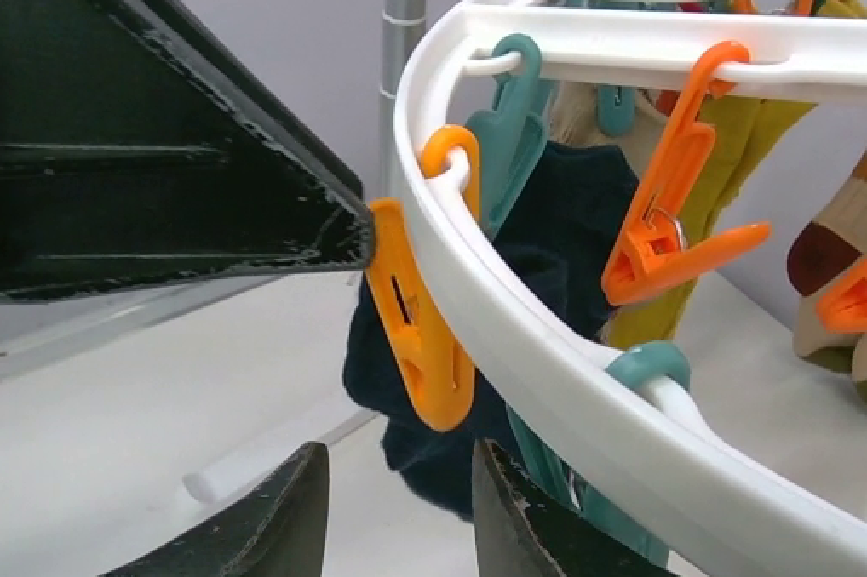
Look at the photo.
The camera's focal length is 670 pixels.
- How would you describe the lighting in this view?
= The scene is evenly and fairly brightly lit, with no harsh shadows.
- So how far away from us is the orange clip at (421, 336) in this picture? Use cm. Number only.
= 15.3
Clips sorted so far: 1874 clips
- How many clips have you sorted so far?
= 1874 clips
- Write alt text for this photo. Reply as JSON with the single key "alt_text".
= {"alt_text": "Orange and teal clips hanging from a curved white plastic rack, with dark and mustard fabric behind and black gripper parts in the foreground"}
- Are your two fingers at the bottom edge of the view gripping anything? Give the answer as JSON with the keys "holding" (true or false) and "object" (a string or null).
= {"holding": false, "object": null}
